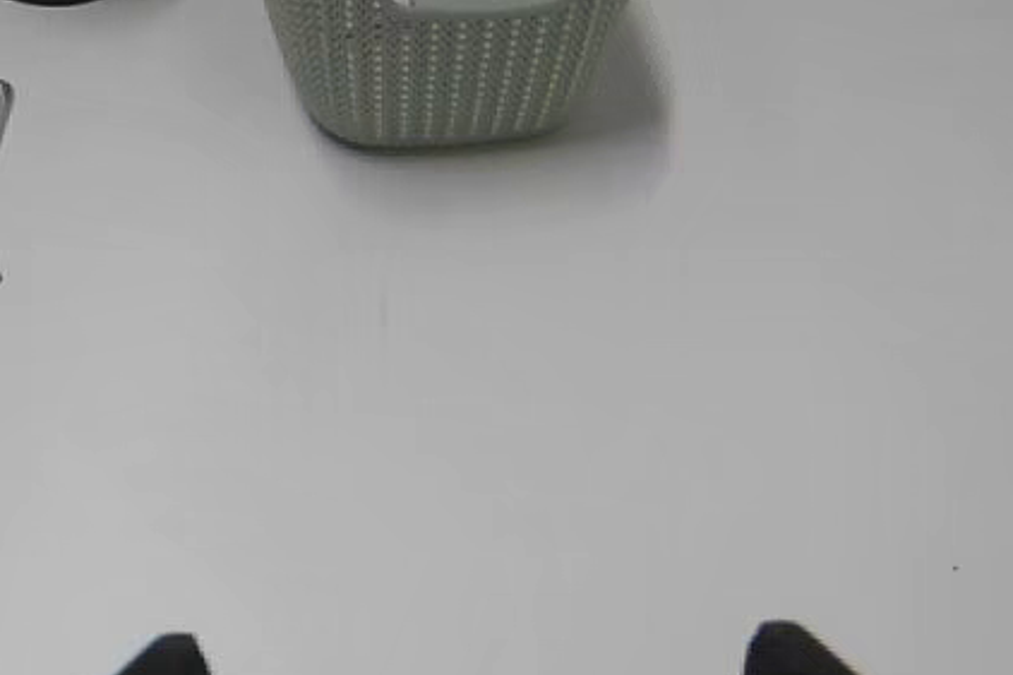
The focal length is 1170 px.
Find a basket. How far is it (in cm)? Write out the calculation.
Location: (421, 44)
Edge pixels: (279, 45), (603, 45)
Span in the image = 603 - 279 = 324 px
Real span ≈ 12.8 cm
Distance from the camera = focal length · real span / span in the image = 1170 · 12.8 / 324 = 46.2 cm
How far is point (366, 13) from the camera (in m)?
0.431
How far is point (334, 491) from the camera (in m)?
0.395
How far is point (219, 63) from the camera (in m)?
0.516
